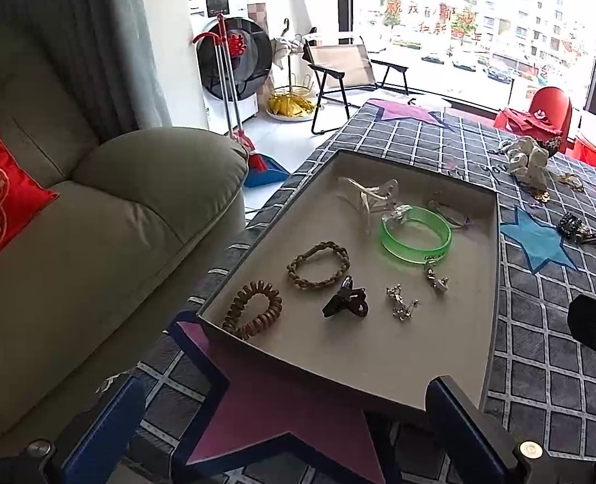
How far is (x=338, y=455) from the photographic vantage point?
0.184 m

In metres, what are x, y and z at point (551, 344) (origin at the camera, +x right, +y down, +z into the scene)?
(0.236, 0.085, 0.235)

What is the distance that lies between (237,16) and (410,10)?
111.2cm

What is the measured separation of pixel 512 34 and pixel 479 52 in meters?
0.292

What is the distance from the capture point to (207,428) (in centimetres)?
19.9

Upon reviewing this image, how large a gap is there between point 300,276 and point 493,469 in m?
0.250

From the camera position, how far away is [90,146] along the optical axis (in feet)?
2.849

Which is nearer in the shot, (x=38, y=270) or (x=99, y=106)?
(x=38, y=270)

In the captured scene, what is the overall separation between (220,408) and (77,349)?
362 millimetres

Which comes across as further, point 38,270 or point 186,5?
point 186,5

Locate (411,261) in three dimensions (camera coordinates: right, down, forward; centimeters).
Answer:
(10.8, 1.7, 30.9)

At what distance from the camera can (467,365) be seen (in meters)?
0.228

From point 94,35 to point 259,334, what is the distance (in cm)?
95.2

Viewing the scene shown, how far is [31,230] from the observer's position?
549mm

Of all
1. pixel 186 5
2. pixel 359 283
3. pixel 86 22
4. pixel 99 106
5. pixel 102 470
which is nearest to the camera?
pixel 102 470

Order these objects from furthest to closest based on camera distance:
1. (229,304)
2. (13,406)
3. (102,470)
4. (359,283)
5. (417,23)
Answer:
(417,23) > (13,406) > (359,283) > (229,304) > (102,470)

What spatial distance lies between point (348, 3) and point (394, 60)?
1.653 feet

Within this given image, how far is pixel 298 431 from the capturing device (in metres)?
0.199

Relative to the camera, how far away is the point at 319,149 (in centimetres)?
50.5

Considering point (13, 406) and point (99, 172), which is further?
point (99, 172)

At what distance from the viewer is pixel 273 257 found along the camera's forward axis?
31.1 centimetres

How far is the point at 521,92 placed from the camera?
173.9cm

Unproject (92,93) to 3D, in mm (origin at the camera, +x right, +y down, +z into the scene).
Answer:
(-615, -478, 821)
